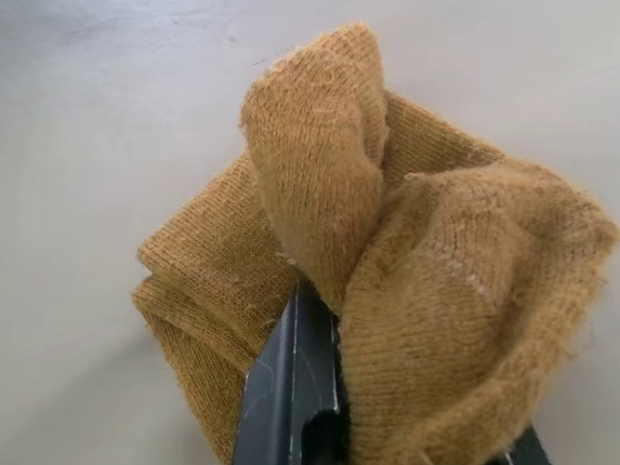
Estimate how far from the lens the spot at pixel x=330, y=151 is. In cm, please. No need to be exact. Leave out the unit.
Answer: 7
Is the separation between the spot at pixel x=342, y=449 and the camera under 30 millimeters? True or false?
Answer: False.
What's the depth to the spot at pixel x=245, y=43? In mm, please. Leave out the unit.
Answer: 164
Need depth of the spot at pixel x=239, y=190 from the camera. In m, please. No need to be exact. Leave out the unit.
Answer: 0.10
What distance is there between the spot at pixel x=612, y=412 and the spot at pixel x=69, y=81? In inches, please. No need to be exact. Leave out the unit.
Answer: 8
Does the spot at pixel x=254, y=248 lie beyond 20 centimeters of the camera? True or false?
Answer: False.
